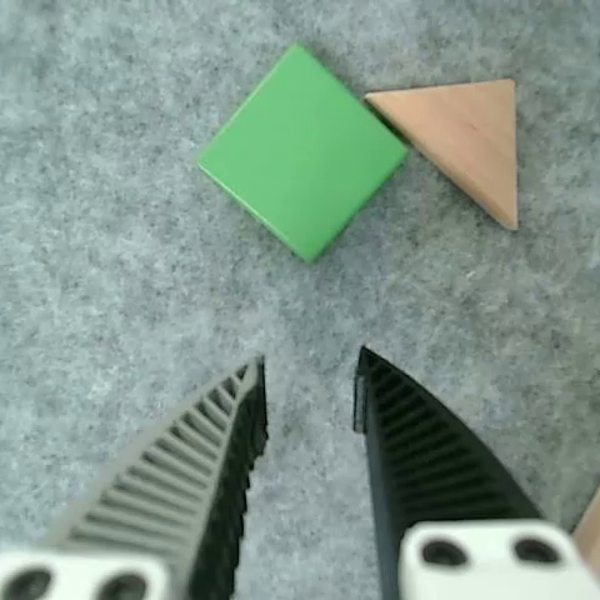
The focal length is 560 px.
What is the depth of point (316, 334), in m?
0.145
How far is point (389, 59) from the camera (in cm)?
13.4
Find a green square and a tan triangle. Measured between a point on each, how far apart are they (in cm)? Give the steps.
Green square: pixel (301, 155), depth: about 12.7 cm
Tan triangle: pixel (460, 125), depth: about 13.0 cm
Gap in the image plane: about 3.7 cm
Depth gap = 13.0 - 12.7 = 0.3 cm
Total distance = sqrt(gap in the image plane^2 + depth gap^2) = sqrt(3.7^2 + 0.3^2) = 3.7 cm
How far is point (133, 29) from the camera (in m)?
0.129
